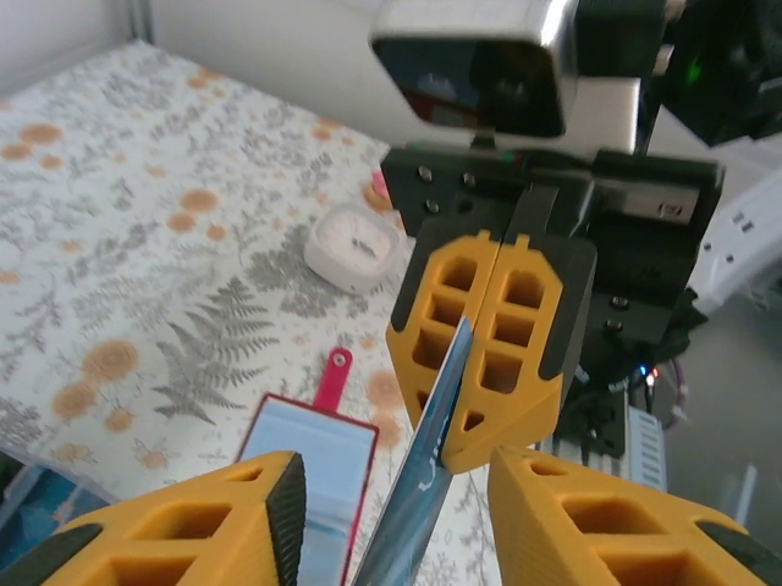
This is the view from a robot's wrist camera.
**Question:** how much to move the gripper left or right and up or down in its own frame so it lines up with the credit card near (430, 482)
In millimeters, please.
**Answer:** Move the gripper 10 mm right and 27 mm down.

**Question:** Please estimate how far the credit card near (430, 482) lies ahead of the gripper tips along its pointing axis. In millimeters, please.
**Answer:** 23 mm more.

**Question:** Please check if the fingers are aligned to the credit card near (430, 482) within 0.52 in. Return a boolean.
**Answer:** false

